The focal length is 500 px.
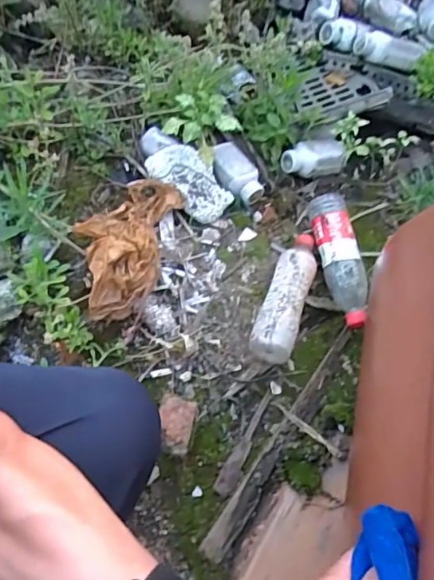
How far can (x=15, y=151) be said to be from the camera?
86.4 cm

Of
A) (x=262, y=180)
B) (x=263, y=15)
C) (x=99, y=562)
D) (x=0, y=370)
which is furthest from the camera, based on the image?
(x=263, y=15)

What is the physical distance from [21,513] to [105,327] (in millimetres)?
486

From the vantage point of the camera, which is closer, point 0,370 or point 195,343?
point 0,370

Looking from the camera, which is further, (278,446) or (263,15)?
(263,15)

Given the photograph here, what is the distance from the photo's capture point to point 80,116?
87.0 cm

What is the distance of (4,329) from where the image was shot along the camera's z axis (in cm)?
71.8

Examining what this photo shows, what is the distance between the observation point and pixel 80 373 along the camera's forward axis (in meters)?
0.448

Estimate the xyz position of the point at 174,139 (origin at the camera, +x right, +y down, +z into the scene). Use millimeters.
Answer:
(-78, -274, 893)

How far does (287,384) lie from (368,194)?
1.344 feet

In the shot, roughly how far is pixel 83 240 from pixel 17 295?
155 mm

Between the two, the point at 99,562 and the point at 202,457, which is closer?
the point at 99,562

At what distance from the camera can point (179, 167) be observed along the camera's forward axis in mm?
852

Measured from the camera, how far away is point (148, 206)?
2.737 ft

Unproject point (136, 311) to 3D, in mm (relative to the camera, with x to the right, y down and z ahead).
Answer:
(-126, 33, 778)

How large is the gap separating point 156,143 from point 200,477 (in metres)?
0.577

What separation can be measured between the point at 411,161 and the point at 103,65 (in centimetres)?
64.3

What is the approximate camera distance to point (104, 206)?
2.873ft

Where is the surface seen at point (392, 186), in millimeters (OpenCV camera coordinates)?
(332, -198, 961)

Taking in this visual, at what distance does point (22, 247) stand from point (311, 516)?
591 mm

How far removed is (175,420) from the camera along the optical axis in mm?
712

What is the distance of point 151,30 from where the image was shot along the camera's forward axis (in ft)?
3.304

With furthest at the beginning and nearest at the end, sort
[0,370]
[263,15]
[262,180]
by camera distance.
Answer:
[263,15] > [262,180] > [0,370]
